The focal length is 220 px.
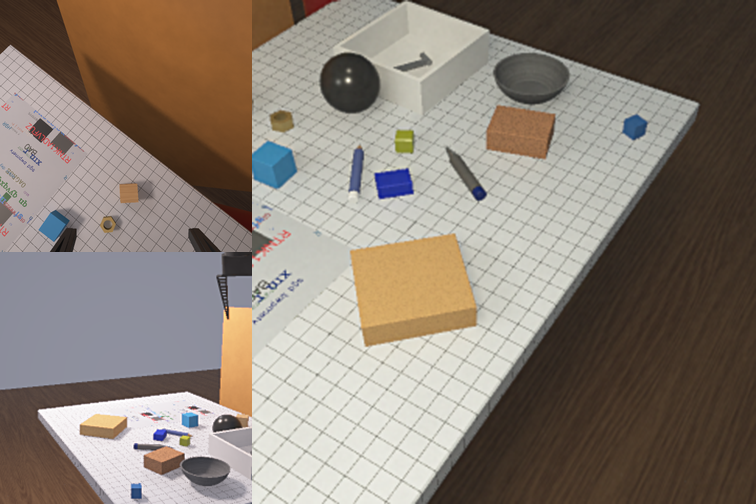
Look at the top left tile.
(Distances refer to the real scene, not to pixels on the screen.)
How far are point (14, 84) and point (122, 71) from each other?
11.50 inches

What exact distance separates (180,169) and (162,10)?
0.94m

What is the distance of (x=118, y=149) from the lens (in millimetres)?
442

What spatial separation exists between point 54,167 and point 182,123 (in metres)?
0.39

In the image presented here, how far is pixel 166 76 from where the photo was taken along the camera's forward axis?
0.50 metres

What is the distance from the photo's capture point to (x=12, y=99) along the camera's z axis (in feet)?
1.49

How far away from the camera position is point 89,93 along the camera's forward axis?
1115 millimetres

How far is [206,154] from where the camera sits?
729 millimetres

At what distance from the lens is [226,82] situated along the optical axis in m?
0.38

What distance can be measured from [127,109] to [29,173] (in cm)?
53.9

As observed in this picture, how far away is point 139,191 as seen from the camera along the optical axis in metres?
0.42

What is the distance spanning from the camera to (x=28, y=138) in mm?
437

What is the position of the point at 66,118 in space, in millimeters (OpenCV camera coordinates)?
(-127, -16, 451)

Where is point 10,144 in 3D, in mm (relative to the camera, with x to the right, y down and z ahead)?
(-237, 37, 432)

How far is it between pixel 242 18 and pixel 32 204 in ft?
1.48

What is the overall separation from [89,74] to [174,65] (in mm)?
486

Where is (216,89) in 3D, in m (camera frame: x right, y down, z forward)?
(0.171, -0.069, 0.417)

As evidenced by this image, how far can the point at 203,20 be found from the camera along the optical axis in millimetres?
311
